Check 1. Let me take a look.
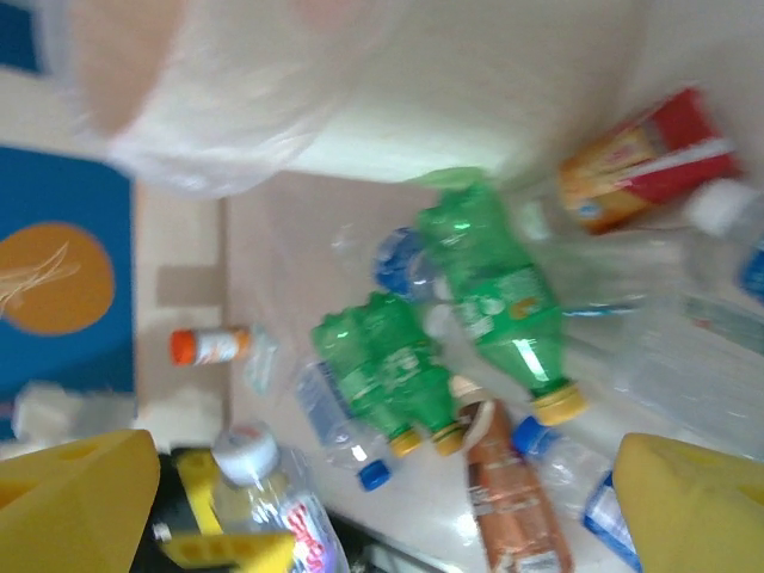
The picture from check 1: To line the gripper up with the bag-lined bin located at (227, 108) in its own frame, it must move 0.05 m up.
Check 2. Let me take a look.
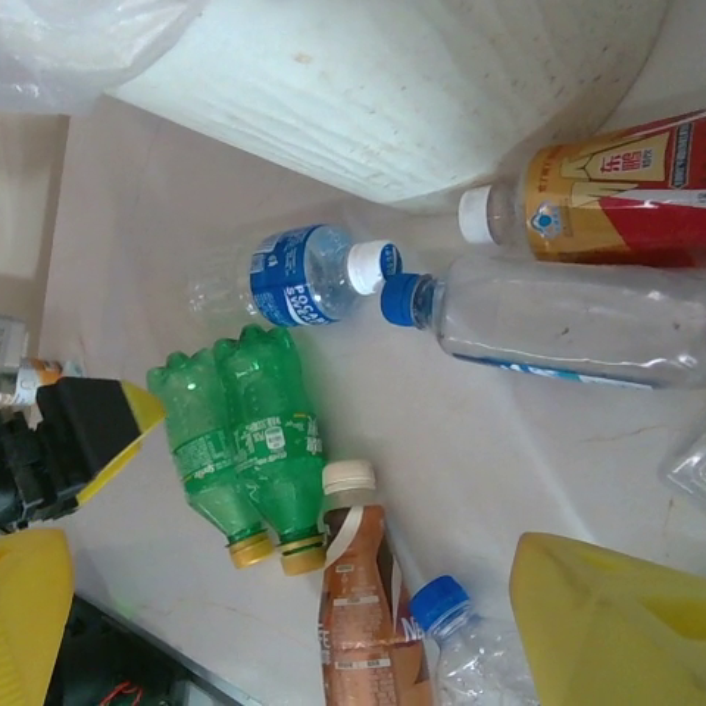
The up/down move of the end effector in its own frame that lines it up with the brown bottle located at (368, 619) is 0.19 m down.
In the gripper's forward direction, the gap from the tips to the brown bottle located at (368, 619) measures 0.14 m.
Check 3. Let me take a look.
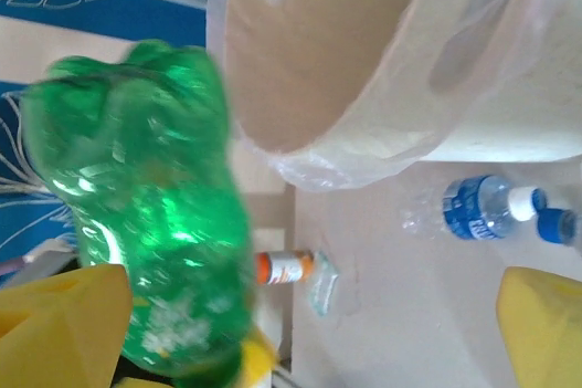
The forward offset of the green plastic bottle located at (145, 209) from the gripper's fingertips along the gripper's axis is 0.04 m.
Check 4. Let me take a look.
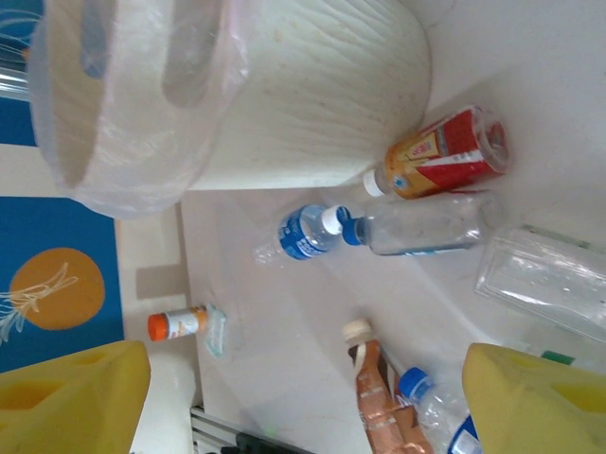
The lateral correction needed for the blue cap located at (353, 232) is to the right.
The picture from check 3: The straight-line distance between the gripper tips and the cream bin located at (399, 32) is 0.12 m.
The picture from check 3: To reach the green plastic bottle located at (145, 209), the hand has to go left.
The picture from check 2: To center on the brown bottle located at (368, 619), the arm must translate right.
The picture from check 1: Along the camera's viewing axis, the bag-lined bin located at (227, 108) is 0.17 m out.
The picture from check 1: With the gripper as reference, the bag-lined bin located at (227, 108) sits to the left.
